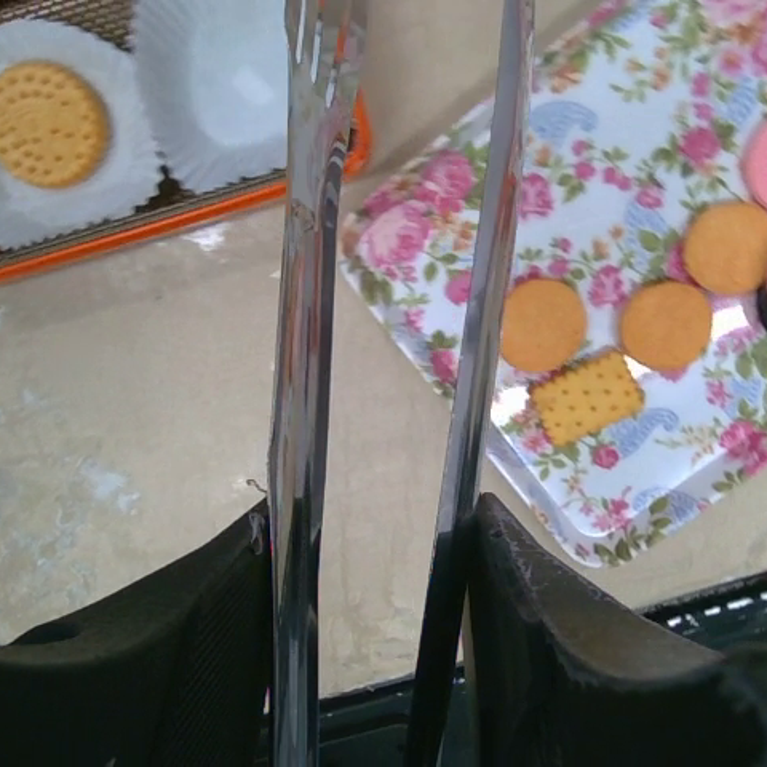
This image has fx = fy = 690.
In a per-half count of items, which half's total, right or left, does the tan cookie not add to? right
Is more or less of the tan cookie found on the photo's right half than on its left half? less
